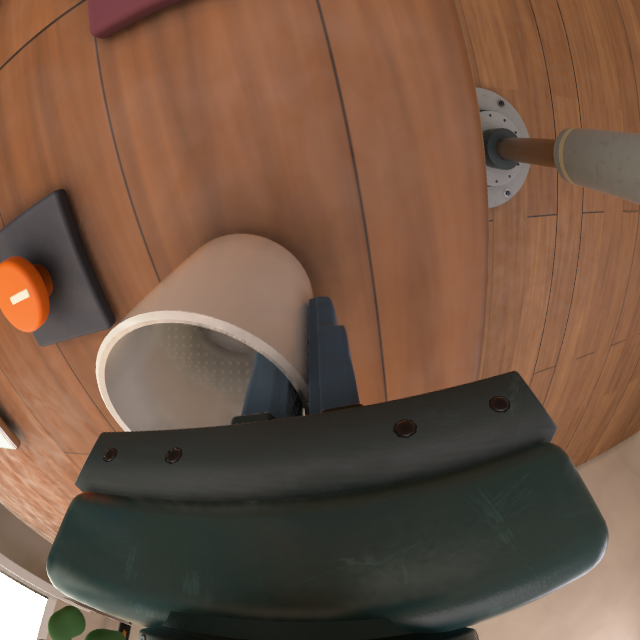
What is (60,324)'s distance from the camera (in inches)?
7.54

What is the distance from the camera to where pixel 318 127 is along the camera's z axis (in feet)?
0.502

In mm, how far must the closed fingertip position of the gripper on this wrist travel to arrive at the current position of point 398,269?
79

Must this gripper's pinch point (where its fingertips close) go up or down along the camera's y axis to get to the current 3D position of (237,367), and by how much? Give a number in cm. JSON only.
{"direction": "down", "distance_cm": 3.0}

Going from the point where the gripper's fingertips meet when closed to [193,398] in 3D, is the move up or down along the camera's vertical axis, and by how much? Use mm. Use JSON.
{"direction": "down", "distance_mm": 43}

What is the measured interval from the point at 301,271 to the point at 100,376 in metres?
0.109

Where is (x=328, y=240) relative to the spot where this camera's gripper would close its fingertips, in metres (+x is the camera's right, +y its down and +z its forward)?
(0.012, -0.047, 0.034)

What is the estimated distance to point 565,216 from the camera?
88.1cm

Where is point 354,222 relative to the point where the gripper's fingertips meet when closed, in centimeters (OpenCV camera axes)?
(2.7, -5.7, 2.9)

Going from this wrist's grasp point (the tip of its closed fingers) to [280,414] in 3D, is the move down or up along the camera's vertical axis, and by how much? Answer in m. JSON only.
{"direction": "down", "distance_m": 0.028}

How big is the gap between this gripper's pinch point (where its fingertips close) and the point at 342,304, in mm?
61

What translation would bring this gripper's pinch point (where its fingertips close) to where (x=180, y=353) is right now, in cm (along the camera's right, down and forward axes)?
(-7.2, 2.0, 1.2)

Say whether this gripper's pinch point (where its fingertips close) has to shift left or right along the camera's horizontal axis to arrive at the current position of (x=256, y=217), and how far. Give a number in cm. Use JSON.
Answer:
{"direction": "left", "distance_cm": 3.1}

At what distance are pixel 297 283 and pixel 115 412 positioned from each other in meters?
0.099

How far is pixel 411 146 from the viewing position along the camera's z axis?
0.159 m

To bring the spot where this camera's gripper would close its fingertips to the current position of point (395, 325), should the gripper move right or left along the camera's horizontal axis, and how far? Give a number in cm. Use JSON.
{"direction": "right", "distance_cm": 6.0}

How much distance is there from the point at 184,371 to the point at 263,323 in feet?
0.299

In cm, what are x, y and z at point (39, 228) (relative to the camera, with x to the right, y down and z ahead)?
(-19.9, -6.5, 15.3)

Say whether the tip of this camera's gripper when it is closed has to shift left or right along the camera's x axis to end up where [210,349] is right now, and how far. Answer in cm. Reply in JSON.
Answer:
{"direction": "left", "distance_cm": 6.2}

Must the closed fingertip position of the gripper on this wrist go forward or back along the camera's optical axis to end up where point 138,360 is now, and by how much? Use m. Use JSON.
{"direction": "back", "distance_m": 0.027}
